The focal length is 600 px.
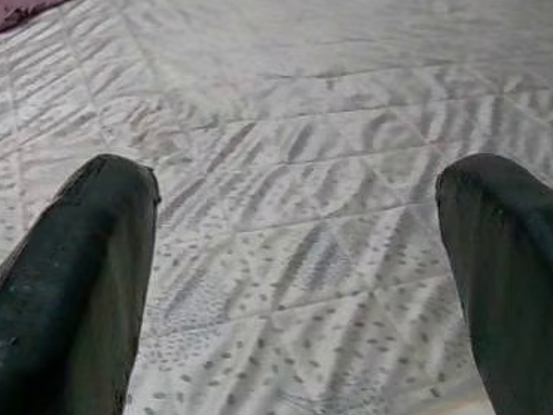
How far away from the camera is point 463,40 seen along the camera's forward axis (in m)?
1.001

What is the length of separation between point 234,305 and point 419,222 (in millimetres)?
227

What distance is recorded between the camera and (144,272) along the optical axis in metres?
0.096

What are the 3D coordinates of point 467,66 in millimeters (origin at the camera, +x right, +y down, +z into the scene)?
(296, -220, 935)

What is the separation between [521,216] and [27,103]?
780 millimetres

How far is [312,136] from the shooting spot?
0.754m

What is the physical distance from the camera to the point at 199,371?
493 millimetres

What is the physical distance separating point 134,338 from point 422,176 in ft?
2.130

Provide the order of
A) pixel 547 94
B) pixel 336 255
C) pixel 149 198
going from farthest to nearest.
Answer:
pixel 547 94
pixel 336 255
pixel 149 198

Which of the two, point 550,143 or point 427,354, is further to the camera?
point 550,143

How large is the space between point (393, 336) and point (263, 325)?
11.1cm

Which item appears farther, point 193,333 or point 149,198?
point 193,333

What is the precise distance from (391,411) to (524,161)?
0.403 meters

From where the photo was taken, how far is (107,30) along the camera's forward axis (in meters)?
0.930

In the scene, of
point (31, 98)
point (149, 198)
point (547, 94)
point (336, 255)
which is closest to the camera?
point (149, 198)

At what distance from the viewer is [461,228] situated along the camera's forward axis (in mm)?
99

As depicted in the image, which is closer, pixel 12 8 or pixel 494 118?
pixel 494 118

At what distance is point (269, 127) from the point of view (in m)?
0.760

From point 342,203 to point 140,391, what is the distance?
11.57 inches

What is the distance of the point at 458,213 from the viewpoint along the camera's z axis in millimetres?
100

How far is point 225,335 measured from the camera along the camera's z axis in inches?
20.47

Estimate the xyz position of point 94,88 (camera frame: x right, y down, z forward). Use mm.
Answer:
(-247, -161, 800)

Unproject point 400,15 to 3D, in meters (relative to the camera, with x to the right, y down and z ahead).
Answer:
(0.221, -0.343, 1.064)
